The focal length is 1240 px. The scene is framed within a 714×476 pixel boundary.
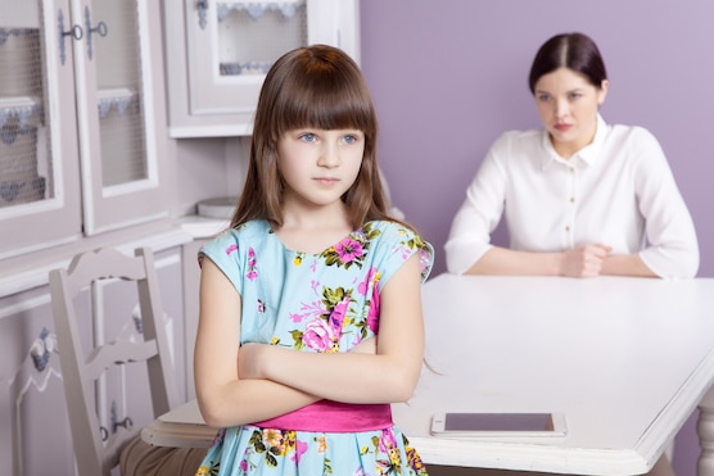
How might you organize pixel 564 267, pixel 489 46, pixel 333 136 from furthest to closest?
1. pixel 489 46
2. pixel 564 267
3. pixel 333 136

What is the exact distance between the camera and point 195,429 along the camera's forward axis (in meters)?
1.67

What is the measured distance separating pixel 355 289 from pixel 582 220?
1617 millimetres

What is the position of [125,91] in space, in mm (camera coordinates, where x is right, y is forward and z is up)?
(-543, 2913, 343)

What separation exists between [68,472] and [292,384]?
4.41 ft

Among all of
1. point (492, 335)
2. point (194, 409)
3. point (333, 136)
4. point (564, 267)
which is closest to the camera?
point (333, 136)

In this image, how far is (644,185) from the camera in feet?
9.65

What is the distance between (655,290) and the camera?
2.69 meters

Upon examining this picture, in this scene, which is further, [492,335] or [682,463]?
[682,463]

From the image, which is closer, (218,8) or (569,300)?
(569,300)

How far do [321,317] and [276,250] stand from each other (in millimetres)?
102

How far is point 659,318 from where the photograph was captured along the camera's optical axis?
7.75ft

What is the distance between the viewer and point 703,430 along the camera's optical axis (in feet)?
8.22

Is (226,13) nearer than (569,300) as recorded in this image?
No

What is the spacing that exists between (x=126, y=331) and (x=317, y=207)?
1.43 m

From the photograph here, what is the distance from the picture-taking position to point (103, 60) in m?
2.79

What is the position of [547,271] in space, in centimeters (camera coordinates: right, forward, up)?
(44, 288, -8)

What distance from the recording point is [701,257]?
10.6 feet

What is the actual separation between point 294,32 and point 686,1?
1.01 m

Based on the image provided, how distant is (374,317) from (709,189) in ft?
6.38

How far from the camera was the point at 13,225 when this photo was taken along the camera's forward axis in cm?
241

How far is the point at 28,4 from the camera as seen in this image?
2.50m

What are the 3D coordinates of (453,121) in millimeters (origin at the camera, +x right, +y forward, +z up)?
(272, 3489, 327)
